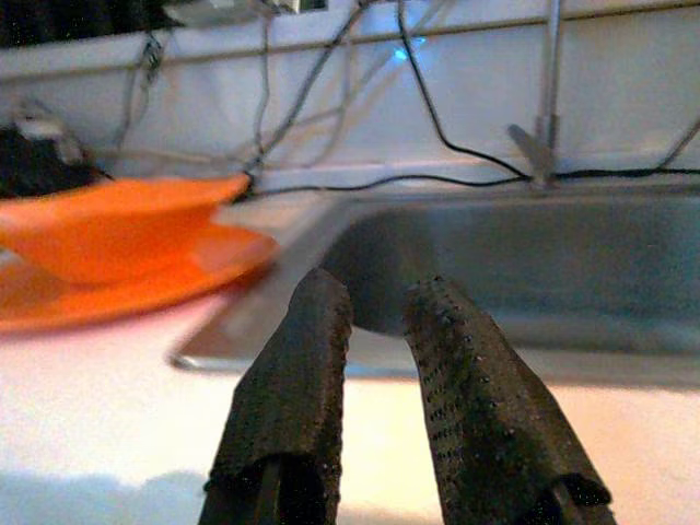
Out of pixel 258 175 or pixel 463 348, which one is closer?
pixel 463 348

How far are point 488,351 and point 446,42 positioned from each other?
0.579 m

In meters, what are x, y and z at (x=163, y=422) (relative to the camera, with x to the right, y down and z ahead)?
(-0.079, 0.071, 0.185)

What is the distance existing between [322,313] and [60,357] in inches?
9.15

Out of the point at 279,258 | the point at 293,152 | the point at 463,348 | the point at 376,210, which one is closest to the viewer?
the point at 463,348

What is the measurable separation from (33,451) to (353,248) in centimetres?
35.1

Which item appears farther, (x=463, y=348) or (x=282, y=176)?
(x=282, y=176)

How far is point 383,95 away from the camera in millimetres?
600

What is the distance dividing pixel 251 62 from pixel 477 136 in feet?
1.101

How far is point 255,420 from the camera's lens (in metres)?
0.061

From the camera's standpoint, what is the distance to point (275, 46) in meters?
0.597

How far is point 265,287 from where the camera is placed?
313 mm

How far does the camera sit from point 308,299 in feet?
0.282

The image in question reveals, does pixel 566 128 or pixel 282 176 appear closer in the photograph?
pixel 566 128

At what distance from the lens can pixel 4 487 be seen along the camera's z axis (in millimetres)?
161

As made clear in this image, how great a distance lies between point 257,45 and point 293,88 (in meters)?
0.073

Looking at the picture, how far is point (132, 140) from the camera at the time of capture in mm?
709

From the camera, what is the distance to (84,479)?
160 mm

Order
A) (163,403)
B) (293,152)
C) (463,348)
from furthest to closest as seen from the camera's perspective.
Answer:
1. (293,152)
2. (163,403)
3. (463,348)

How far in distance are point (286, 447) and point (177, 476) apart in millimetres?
127

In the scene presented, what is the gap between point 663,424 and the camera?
6.14 inches

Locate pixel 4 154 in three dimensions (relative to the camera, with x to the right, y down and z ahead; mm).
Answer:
(-496, -145, 628)

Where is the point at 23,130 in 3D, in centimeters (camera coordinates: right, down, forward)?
(-48.3, -18.5, 64.5)
